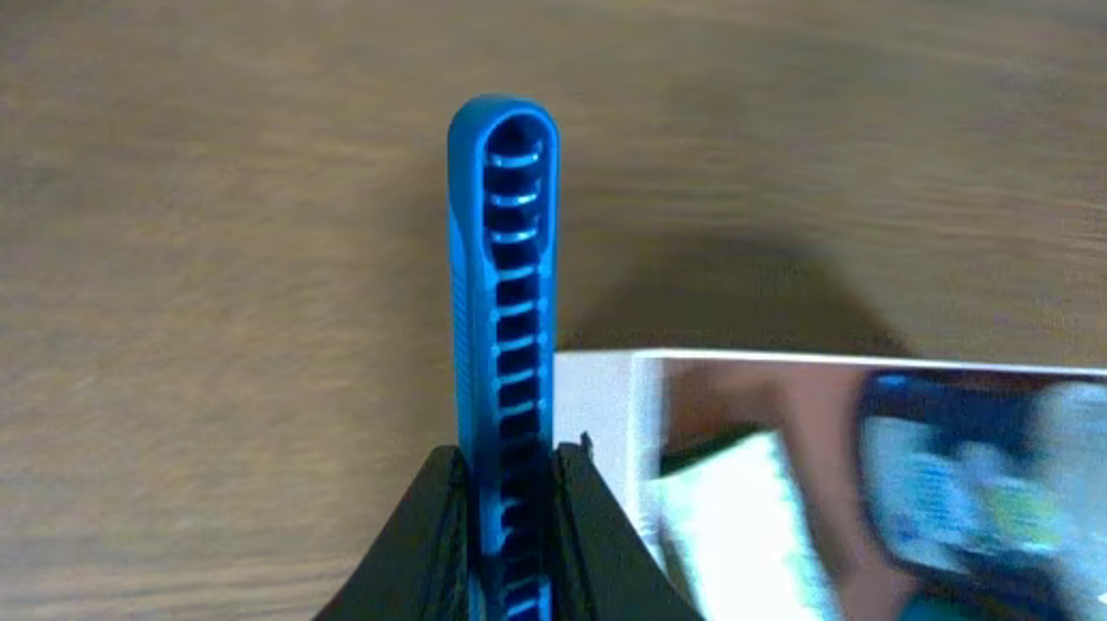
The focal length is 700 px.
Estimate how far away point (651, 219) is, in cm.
30.7
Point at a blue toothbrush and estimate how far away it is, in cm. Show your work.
Pixel: (502, 135)
Edges: (455, 357), (551, 357)
Size in pixels = 551 - 455 = 96 px
Actual size: about 1.2 cm
Depth = focal length * actual size / size in pixels = 700 * 1.2 / 96 = 8.8 cm
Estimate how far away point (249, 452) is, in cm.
25.2
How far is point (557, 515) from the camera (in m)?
0.077
